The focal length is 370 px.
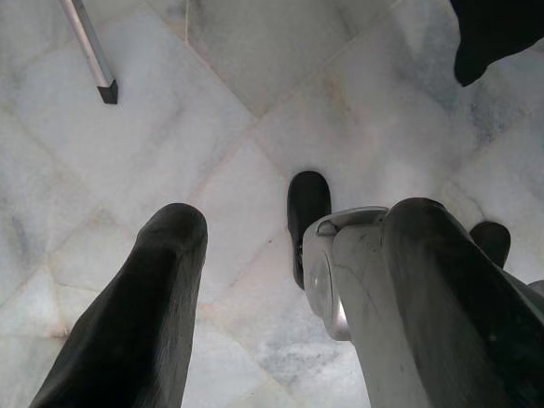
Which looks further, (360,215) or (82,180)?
(82,180)

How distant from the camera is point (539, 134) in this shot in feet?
1.95

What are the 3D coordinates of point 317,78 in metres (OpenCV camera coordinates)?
(0.071, -0.196, 0.589)

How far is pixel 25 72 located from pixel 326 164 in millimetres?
507

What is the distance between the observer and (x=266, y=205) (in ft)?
2.00

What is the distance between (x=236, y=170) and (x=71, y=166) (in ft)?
0.90

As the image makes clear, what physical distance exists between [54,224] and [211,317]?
31.0cm

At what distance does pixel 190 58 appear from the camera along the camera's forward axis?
586mm

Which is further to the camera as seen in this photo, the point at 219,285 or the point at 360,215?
the point at 219,285

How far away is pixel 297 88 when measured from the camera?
0.59 metres

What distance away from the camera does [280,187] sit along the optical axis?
23.95 inches

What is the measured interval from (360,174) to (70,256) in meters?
0.51

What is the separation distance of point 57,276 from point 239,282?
317 millimetres

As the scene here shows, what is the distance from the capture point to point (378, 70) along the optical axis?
58.8cm

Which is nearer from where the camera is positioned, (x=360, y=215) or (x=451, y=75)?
(x=360, y=215)

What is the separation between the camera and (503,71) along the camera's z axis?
1.923 feet

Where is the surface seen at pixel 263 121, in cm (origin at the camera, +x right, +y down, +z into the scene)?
(-1.4, -13.0, 59.6)

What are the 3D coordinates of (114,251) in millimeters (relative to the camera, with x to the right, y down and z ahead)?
(-267, 81, 624)

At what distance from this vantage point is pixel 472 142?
0.60 metres

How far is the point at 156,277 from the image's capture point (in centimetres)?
6.8

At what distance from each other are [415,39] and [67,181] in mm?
604
